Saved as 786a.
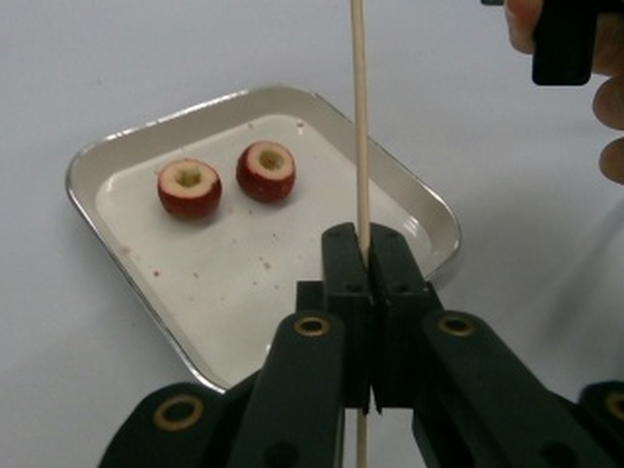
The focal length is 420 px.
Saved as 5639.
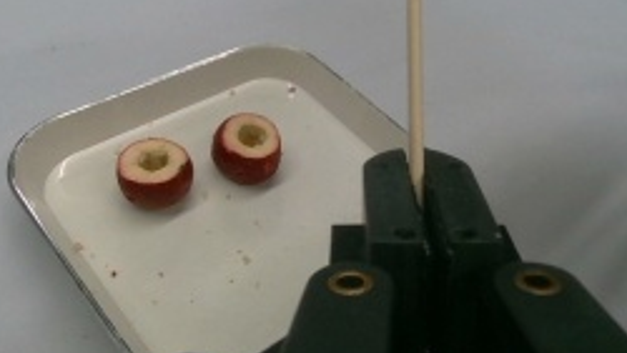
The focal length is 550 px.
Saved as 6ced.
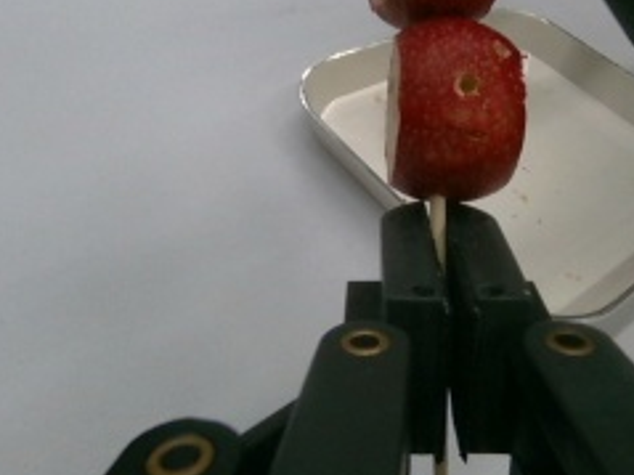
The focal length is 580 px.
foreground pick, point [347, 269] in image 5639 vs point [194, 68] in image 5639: point [347, 269] in image 5639
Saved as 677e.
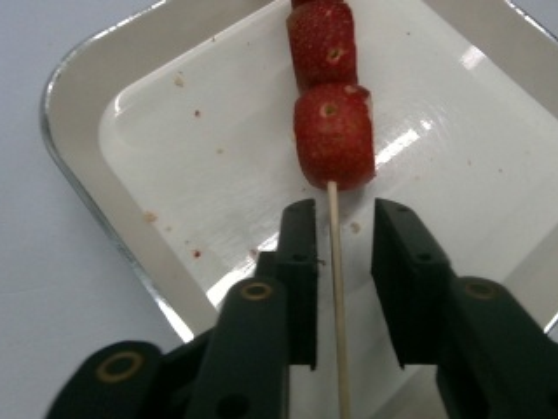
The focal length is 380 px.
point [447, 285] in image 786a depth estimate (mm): 215
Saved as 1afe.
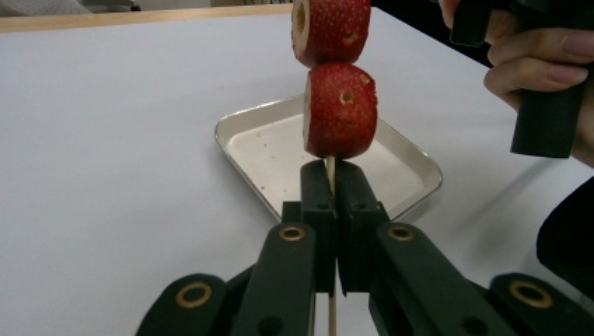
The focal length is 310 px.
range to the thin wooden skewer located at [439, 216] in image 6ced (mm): 90
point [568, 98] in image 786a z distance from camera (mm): 358
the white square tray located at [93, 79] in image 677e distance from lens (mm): 124
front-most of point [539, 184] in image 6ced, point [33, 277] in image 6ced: point [33, 277] in image 6ced
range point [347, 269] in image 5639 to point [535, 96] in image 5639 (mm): 285
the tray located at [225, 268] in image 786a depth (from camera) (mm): 194
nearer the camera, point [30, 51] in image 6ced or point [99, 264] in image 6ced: point [99, 264] in image 6ced
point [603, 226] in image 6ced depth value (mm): 214
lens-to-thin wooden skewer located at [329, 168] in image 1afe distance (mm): 99
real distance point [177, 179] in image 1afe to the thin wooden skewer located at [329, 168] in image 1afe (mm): 159
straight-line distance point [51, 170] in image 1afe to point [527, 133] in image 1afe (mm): 296
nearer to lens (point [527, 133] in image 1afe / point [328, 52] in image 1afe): point [328, 52] in image 1afe
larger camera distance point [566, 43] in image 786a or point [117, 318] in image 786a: point [117, 318] in image 786a
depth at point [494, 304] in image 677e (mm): 61
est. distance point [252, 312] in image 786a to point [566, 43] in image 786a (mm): 147
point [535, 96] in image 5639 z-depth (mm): 321
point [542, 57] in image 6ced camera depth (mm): 284
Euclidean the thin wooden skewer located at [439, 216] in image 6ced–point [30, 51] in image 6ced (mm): 238
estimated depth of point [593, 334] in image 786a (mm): 213
